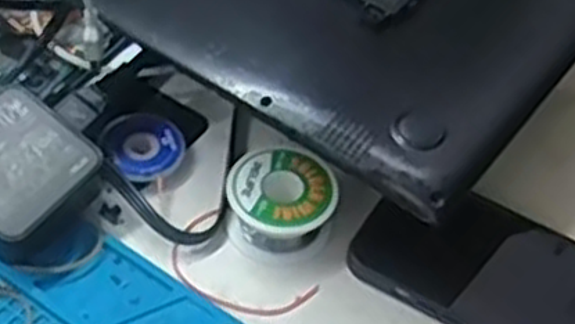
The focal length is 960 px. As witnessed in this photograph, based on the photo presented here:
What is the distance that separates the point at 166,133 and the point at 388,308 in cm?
15.0

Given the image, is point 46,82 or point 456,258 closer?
point 456,258

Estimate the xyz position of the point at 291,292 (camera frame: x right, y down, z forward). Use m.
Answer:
(0.002, 0.063, 0.461)

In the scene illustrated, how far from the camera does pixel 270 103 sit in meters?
0.431

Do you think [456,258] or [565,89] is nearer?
[456,258]

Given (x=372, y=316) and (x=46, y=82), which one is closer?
(x=372, y=316)

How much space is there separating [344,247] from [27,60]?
0.202 metres

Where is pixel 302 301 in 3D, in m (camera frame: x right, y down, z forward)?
(0.007, 0.067, 0.459)

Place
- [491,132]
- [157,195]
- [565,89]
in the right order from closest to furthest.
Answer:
[491,132], [157,195], [565,89]

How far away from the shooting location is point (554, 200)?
20.32 inches

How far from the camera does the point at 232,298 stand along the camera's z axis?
457 mm

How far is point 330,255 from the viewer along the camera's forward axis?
0.474 meters

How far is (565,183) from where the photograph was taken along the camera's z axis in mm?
526

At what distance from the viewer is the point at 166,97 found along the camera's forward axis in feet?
1.760

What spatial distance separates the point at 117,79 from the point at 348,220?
154 mm

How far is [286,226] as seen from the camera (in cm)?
45.7

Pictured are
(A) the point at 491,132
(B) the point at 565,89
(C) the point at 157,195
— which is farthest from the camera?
(B) the point at 565,89

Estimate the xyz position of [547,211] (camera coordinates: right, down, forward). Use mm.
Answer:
(135, 26, 503)

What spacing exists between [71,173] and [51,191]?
13mm

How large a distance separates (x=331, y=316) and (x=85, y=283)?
0.390 ft

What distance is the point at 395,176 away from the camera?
1.355 feet

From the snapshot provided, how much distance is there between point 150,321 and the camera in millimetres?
438
